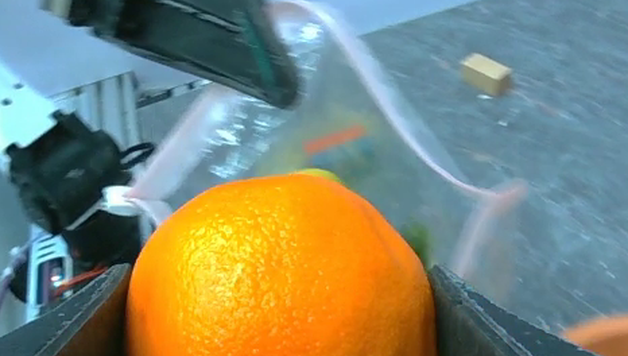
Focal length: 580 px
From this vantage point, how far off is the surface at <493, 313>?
11 cm
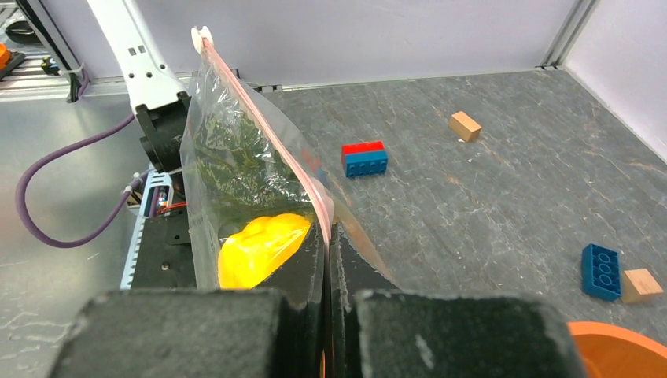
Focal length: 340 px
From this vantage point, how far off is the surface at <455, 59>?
77 cm
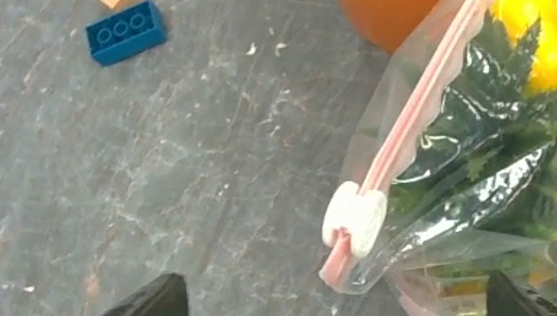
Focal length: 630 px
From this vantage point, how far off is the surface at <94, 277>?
51 cm
